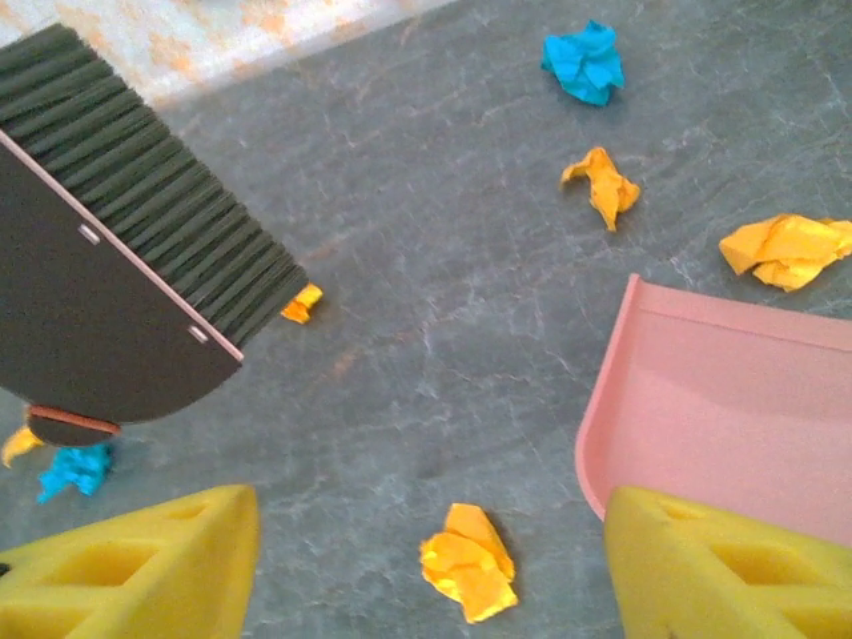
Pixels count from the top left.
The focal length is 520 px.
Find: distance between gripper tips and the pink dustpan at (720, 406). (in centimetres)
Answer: Approximately 19.0 centimetres
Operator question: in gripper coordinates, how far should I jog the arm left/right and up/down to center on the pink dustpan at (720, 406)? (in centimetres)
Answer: 13.0 centimetres right, 6.6 centimetres down
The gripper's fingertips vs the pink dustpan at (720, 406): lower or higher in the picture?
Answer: Lower
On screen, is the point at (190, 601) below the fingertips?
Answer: Yes
